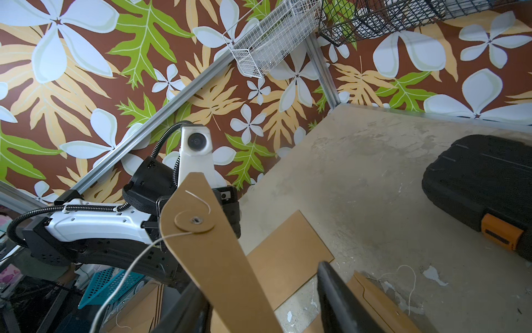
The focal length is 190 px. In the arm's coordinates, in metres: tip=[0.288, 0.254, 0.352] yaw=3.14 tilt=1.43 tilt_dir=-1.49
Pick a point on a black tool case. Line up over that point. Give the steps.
Black tool case: pixel (477, 181)
Where the gripper would land: (266, 272)
Gap right in the image ≈ 0.241 m
Gap up in the image ≈ 0.190 m
Image right, in the arm's axes = (cos(yaw), sin(yaw)) = (cos(3.14), sin(3.14)) = (-1.000, 0.002)
Image up, in the arm's axes = (-sin(yaw), cos(yaw)) = (-0.002, -1.000)
Move = gap right × image right + gap up × image up = 0.241 × (-1.000, 0.002) + 0.190 × (-0.002, -1.000) = (-0.241, -0.190) m
New position = tip + move = (0.288, 0.254) + (-0.241, -0.190) = (0.047, 0.064) m
Length of the move = √((-0.241)² + (-0.190)²) = 0.307 m
Already lined up (within 0.02 m)? 0.307 ≥ 0.02, so no
